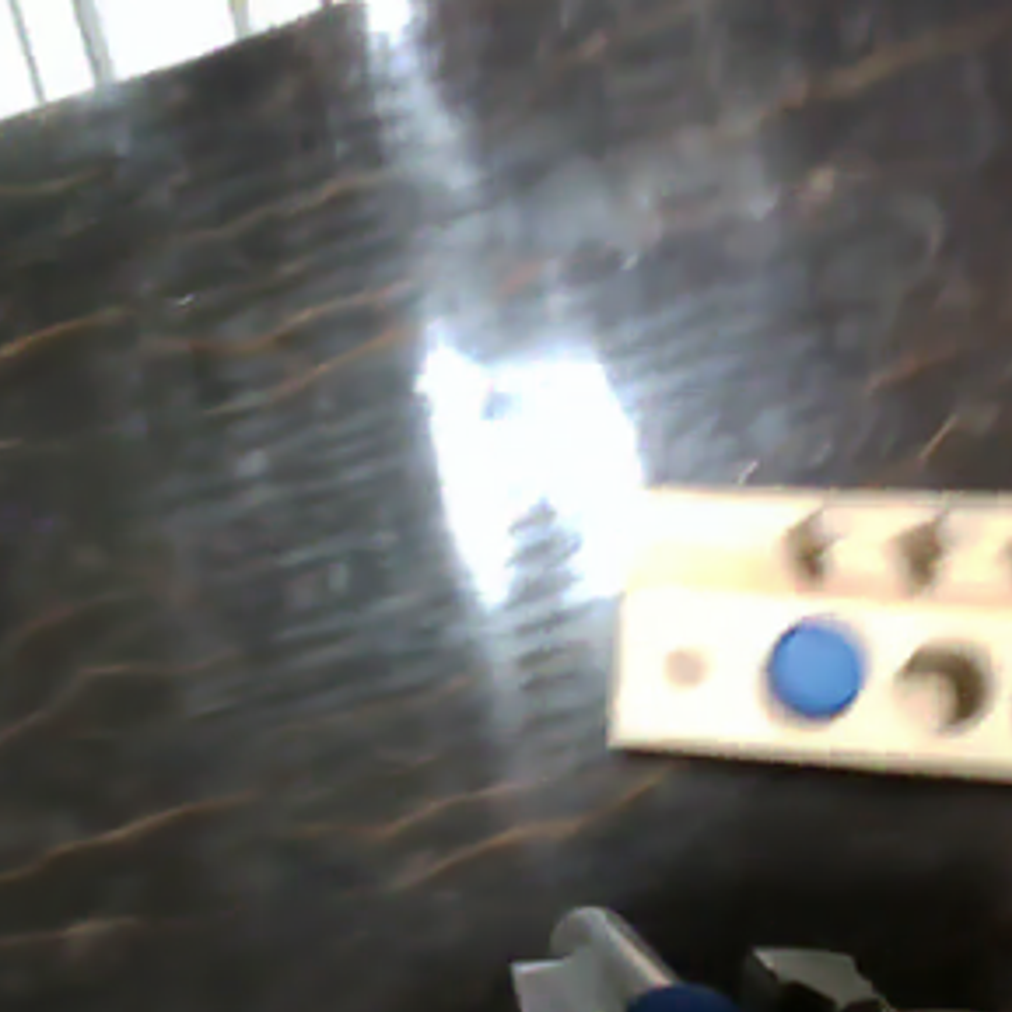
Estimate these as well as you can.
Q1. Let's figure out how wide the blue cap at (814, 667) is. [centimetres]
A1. 2.0 cm.

